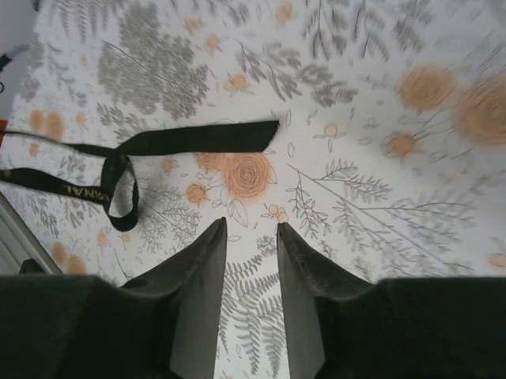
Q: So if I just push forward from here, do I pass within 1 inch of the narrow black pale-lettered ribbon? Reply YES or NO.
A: NO
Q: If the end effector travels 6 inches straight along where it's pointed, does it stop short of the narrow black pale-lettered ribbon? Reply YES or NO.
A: NO
